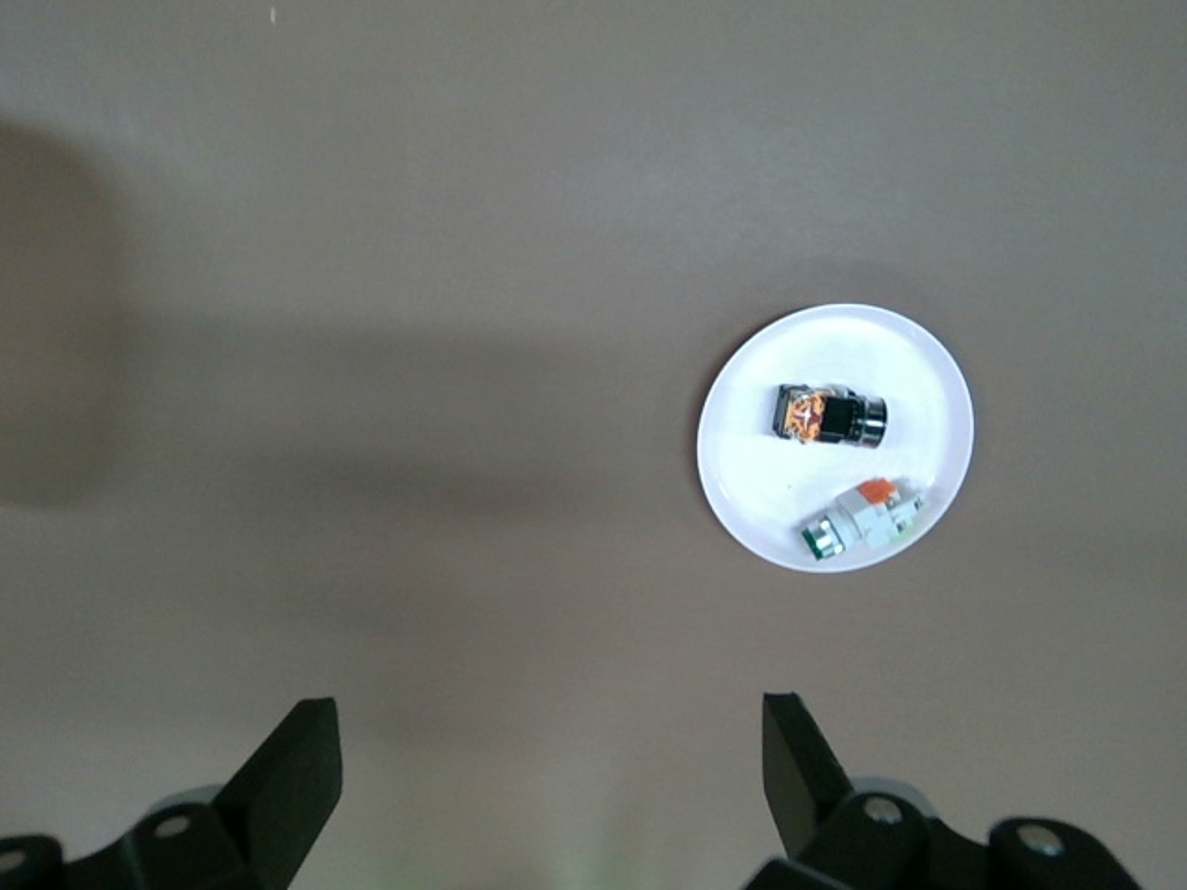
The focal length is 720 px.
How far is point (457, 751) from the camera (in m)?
0.561
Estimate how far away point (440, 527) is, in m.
0.514
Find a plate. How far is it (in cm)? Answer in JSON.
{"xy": [768, 483], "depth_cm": 50.0}
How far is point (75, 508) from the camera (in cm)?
51.3
